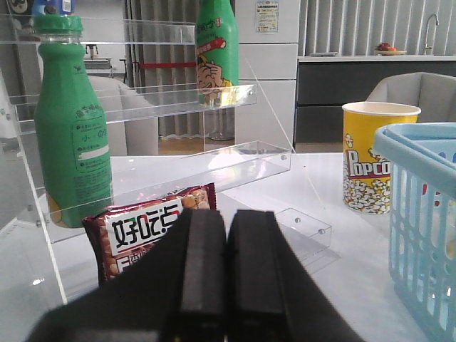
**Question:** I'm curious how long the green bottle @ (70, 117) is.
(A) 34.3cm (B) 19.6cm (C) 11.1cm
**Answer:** (B)

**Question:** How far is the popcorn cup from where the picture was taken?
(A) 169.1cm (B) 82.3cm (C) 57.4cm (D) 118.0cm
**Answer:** (C)

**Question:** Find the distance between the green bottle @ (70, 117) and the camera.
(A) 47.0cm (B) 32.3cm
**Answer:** (B)

